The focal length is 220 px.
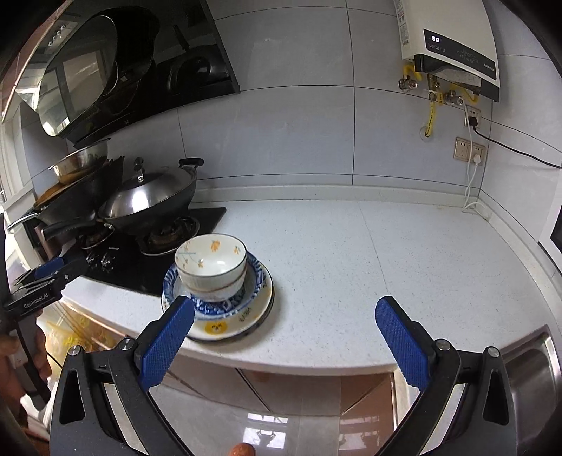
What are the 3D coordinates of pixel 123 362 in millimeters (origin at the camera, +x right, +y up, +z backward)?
(-56, -44, -51)

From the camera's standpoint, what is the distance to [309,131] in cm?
62.0

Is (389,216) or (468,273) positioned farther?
(389,216)

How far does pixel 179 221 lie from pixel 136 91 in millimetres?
493

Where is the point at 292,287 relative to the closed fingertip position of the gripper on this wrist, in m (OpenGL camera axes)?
(0.017, -0.068, -0.306)

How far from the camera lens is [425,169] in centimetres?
63.6

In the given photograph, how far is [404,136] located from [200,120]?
67.8cm

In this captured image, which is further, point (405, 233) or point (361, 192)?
point (361, 192)

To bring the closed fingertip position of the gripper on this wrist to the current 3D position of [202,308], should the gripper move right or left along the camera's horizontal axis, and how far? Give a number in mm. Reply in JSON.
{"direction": "left", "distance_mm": 130}

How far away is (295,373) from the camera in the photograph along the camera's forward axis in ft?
1.013

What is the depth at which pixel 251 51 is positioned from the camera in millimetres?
471

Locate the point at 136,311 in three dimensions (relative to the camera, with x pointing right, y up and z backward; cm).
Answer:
(-32.9, -16.9, -38.8)

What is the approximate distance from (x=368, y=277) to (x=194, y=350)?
0.376m

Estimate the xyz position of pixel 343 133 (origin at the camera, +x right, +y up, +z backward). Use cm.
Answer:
(18.8, 32.4, -61.1)

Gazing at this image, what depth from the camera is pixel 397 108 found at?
531 millimetres

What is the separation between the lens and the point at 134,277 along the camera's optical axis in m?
0.468

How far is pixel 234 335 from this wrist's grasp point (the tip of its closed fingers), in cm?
21.2

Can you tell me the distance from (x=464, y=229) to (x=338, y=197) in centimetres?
46.5

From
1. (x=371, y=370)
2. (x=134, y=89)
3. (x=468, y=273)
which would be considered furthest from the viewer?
(x=134, y=89)

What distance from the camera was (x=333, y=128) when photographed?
60.6cm

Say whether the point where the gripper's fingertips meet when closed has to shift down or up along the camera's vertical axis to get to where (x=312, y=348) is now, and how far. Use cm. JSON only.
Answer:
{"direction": "down", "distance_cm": 14.7}

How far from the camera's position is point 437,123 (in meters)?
0.526

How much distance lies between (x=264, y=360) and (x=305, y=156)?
594 mm

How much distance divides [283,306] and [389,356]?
21.6 cm

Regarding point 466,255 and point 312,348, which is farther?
point 466,255

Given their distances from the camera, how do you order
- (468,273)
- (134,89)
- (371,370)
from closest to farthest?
(371,370), (468,273), (134,89)

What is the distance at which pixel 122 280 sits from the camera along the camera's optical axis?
1.507 feet
